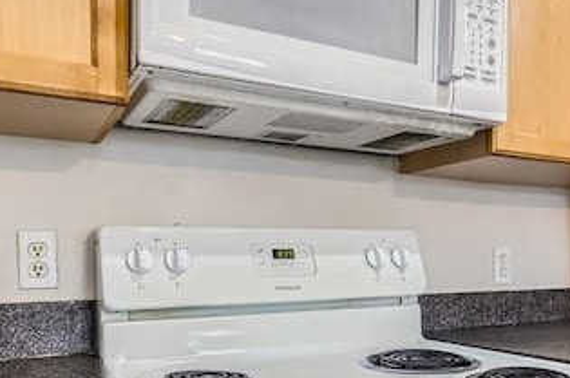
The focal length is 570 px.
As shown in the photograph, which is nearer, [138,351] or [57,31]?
[57,31]

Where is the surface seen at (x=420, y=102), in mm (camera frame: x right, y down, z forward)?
(262, -163, 1153)

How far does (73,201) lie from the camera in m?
1.16

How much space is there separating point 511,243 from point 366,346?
2.17 feet

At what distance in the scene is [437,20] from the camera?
3.92 feet

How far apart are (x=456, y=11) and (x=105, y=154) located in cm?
77

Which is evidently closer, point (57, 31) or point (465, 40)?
point (57, 31)

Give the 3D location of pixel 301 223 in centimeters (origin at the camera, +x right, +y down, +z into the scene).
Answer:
(4, 9, 141)

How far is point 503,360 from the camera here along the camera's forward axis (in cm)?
114

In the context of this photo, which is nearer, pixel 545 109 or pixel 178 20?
pixel 178 20

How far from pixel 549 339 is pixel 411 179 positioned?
530mm

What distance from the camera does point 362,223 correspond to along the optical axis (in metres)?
1.49

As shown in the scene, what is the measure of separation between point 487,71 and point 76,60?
0.82 metres

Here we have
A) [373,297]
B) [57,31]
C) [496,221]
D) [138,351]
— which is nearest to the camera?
[57,31]

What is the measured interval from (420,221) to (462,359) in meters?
0.51

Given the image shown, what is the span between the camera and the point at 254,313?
1.21 meters

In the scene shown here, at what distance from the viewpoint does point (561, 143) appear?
1.42 meters

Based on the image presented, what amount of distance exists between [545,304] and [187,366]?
1.19m

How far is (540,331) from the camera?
1.51 metres

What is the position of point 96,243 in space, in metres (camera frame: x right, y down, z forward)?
(-0.38, 0.11, 1.12)

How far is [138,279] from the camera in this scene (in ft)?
3.57

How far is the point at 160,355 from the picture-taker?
1.08m

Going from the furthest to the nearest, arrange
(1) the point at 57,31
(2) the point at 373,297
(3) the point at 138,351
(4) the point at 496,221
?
(4) the point at 496,221 > (2) the point at 373,297 > (3) the point at 138,351 > (1) the point at 57,31
